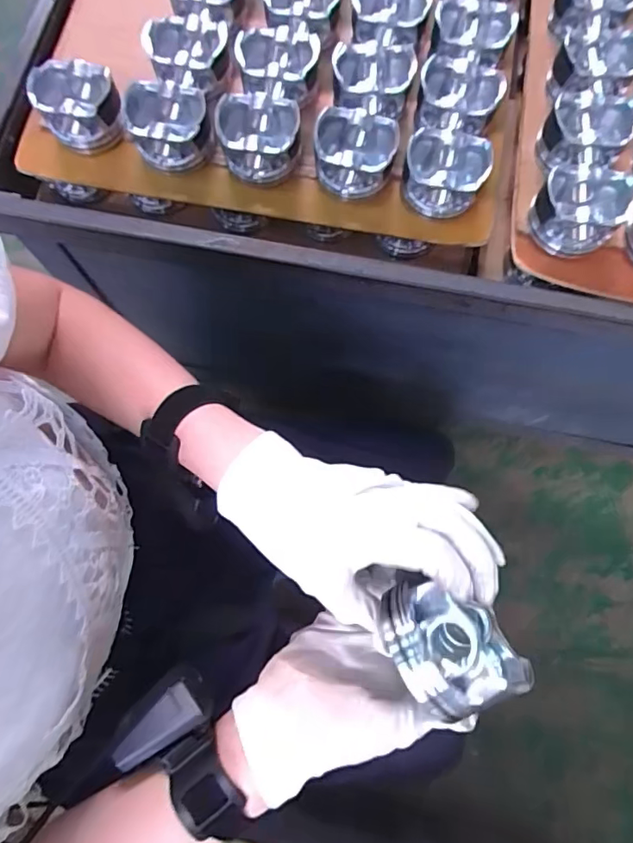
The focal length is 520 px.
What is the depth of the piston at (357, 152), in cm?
52.1
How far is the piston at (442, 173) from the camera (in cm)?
51.8
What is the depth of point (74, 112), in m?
0.497
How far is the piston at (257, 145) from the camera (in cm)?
52.5
